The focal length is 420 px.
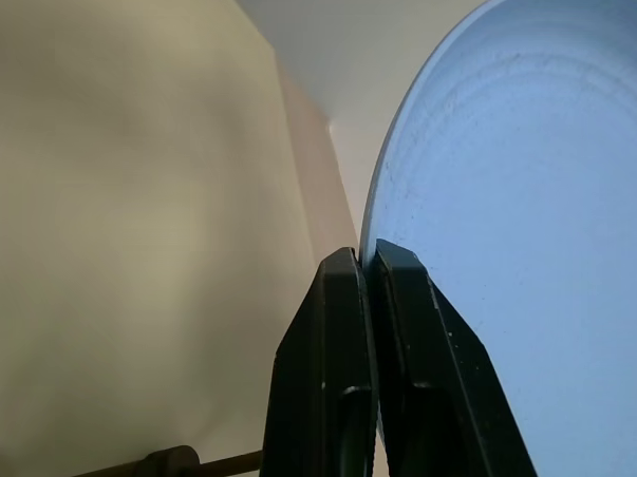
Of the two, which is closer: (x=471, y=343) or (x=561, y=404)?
(x=471, y=343)

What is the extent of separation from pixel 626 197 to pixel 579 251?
0.109 feet

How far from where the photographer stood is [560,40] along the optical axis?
136 millimetres

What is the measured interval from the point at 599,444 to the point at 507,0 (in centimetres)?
13.6

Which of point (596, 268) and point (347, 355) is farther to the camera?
point (596, 268)

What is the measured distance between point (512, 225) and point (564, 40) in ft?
0.216

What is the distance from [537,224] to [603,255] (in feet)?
0.101

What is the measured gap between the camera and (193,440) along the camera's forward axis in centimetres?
23.9

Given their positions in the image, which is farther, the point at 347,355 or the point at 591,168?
the point at 591,168

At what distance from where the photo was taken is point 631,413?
0.135m

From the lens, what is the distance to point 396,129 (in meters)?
0.098

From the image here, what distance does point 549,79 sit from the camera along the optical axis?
0.455ft

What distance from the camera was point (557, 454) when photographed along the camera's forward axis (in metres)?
0.124

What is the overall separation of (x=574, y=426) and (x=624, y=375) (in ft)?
0.089

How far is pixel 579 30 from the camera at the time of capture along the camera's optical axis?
137 millimetres

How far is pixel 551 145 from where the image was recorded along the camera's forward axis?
5.47 inches

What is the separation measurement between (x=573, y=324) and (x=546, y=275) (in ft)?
0.060

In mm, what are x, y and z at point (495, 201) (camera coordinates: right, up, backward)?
(55, 12, -130)

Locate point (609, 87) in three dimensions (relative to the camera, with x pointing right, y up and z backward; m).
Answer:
(0.105, 0.055, -0.148)

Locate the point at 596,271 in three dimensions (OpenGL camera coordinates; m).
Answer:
(0.094, -0.011, -0.140)

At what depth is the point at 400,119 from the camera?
98mm
